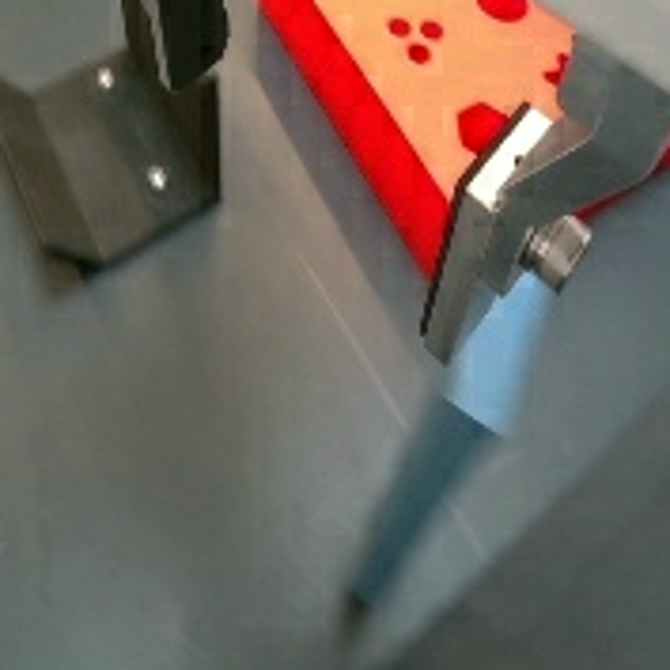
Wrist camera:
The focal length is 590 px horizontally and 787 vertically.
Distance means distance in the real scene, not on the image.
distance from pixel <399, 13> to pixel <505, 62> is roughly 6.8 centimetres
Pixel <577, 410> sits 32.9 centimetres from the camera.
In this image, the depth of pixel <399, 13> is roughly 36.4 centimetres.
